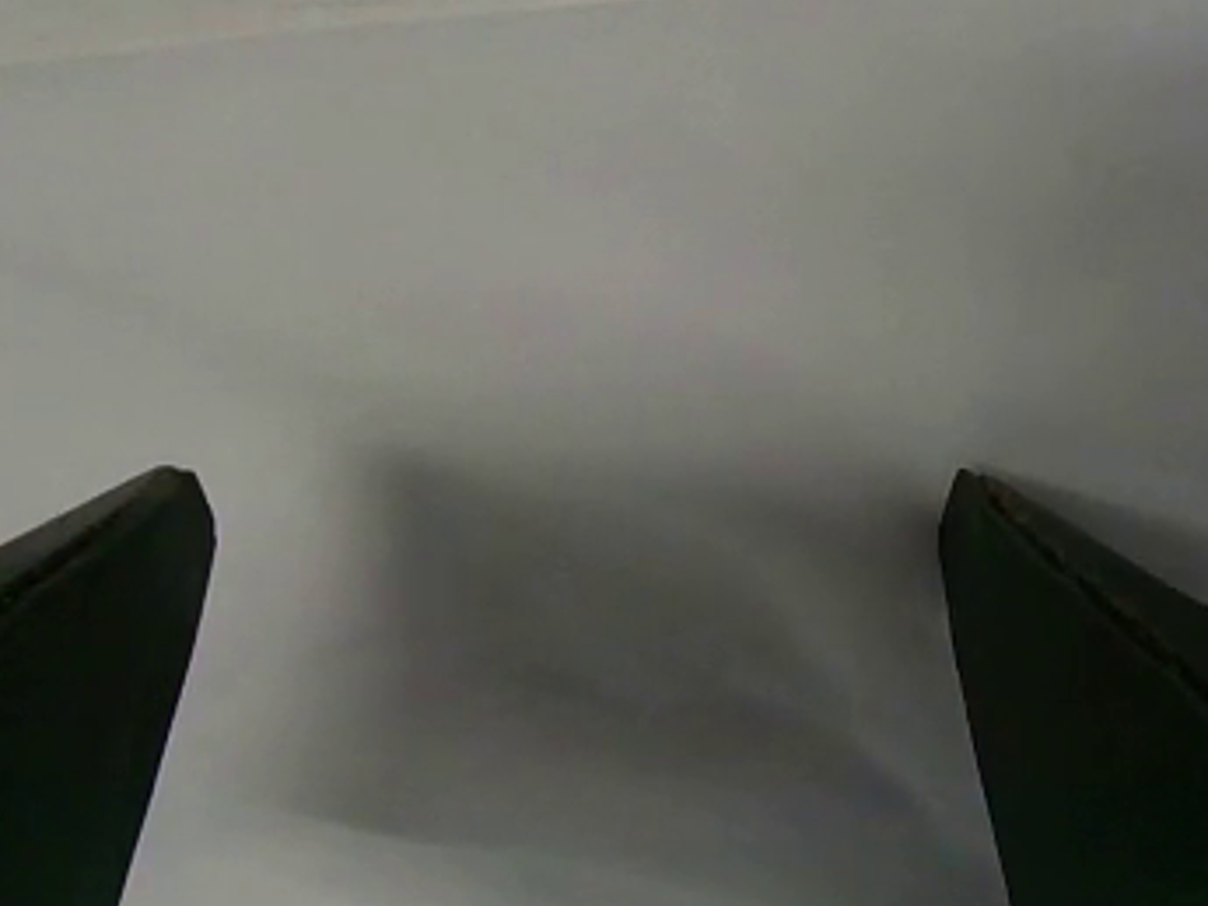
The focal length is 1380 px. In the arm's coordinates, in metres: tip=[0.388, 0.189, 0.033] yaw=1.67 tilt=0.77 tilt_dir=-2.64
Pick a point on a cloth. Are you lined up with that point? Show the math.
Cloth: at (663, 302)
Spot straight below the gripper: (634, 466)
Error right in the picture ≈ 0.004 m
Error up in the picture ≈ 0.021 m
Picture right, in the arm's axes = (cos(yaw), sin(yaw)) = (cos(1.67), sin(1.67)) = (-0.099, 0.995)
Picture up, in the arm's axes = (-sin(yaw), cos(yaw)) = (-0.995, -0.099)
Move = error right × picture right + error up × picture up = 0.004 × (-0.099, 0.995) + 0.021 × (-0.995, -0.099) = (-0.021, 0.002) m
New position = tip + move = (0.388, 0.189) + (-0.021, 0.002) = (0.367, 0.191) m
Length of the move = √((-0.021)² + 0.002²) = 0.021 m
Lined up (within 0.02 m)? 0.021 ≥ 0.02, so no
